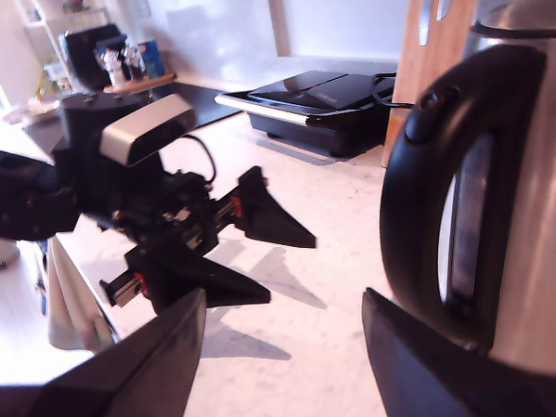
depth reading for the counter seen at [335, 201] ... 23.9 in
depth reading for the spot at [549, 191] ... 7.5 in
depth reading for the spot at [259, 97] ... 29.6 in
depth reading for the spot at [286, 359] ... 14.6 in
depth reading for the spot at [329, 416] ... 12.5 in
